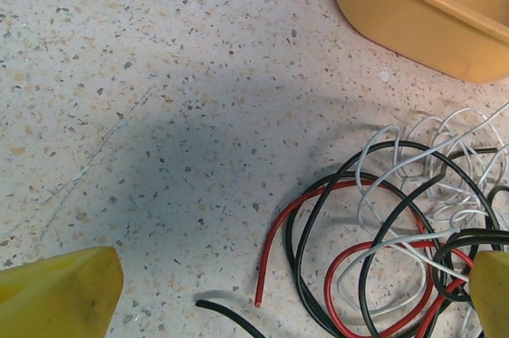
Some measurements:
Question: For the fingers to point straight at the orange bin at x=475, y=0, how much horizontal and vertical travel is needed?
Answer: Right: 13.5cm; up: 4.7cm

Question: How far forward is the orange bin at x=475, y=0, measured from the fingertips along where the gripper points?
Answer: 21.7cm

